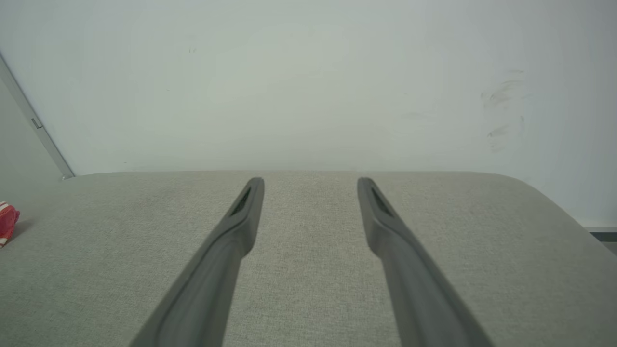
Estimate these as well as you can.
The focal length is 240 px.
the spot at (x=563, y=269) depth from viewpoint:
25.7 centimetres
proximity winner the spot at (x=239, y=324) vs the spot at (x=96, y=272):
the spot at (x=239, y=324)
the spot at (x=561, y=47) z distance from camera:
45.9 centimetres
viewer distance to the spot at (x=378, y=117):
58.8 centimetres
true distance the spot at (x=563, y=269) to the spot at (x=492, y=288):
10.2 centimetres
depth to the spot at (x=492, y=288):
24.5 centimetres
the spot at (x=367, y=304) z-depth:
24.0 centimetres
